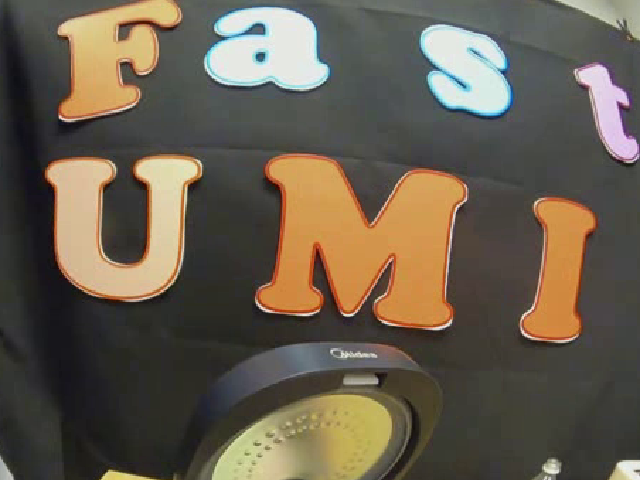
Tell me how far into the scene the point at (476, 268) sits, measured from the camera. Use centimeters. 82.1 cm
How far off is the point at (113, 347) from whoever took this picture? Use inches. 32.3 in
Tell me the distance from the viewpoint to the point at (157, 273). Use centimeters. 80.3 cm
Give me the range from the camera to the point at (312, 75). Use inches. 32.8 in
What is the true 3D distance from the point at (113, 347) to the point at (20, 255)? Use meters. 0.327 m
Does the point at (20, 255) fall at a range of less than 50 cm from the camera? No
